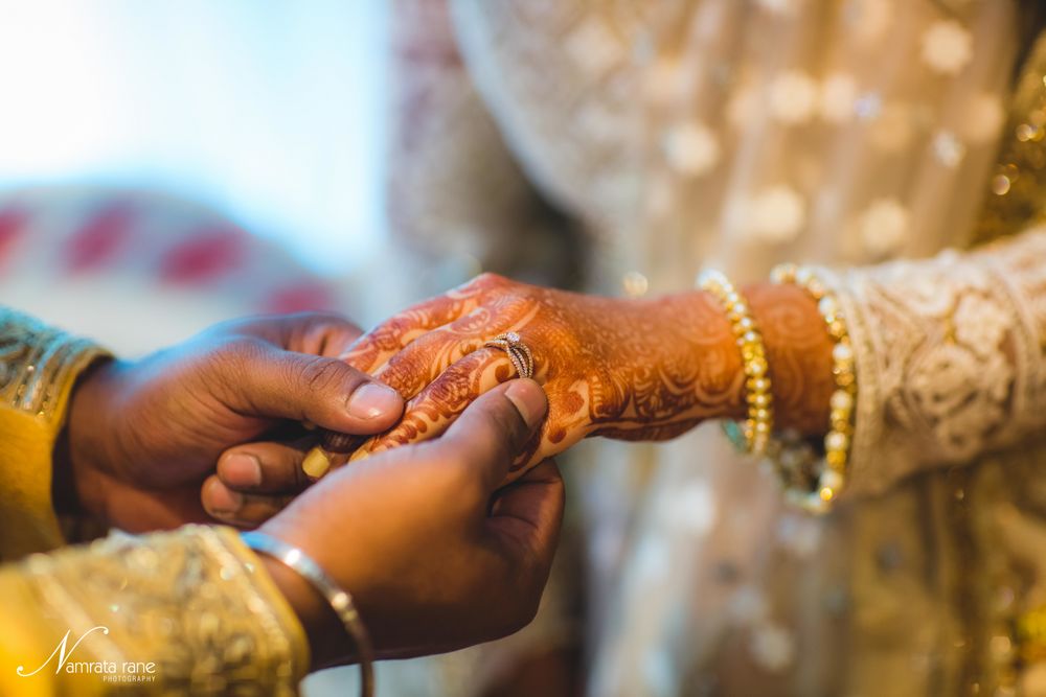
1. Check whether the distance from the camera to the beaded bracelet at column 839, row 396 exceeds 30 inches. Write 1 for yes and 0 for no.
0
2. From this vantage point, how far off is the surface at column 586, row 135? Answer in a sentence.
The distance between the lens and the surface at column 586, row 135 is 20.1 inches.
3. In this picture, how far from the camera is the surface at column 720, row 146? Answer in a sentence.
Measured from the camera, the surface at column 720, row 146 is 18.0 inches away.
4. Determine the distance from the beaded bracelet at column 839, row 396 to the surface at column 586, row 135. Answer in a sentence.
The Euclidean distance from the beaded bracelet at column 839, row 396 to the surface at column 586, row 135 measures 7.6 inches.
